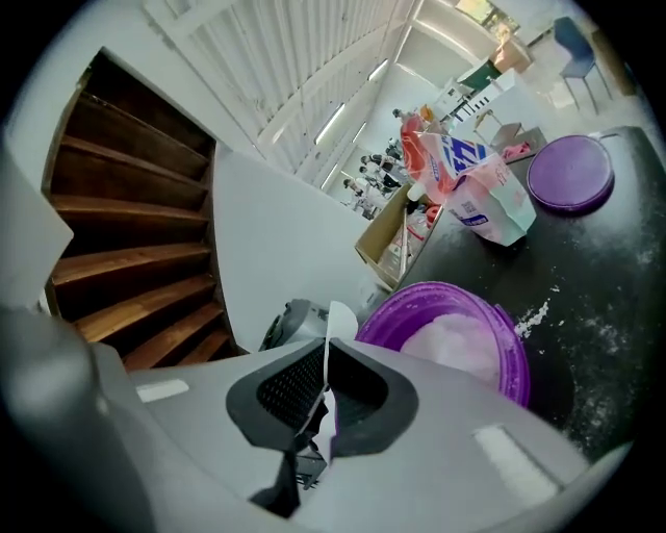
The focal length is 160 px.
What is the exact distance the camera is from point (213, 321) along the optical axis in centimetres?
116.7

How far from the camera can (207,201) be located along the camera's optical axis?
1.14m

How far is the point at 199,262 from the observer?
1.10 meters

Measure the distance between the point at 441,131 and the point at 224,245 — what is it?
1544mm

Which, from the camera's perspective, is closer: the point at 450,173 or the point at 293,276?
the point at 450,173

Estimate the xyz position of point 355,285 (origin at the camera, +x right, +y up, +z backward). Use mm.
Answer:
(219, -207, -1349)

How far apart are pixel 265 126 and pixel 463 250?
253.2cm

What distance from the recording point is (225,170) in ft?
3.78

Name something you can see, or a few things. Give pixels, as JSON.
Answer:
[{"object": "dark counter", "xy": [614, 260]}]

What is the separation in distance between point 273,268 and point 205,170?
1.11 m

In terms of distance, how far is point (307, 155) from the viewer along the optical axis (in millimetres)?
3407

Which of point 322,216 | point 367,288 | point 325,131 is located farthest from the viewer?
point 325,131

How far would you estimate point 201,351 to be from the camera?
3.182 feet

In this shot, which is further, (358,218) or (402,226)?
(358,218)

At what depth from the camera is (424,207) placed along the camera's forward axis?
0.80m

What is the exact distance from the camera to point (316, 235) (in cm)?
129.1

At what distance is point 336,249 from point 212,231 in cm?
111.0

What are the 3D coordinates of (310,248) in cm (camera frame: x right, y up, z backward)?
(-16.3, 11.4, -129.8)
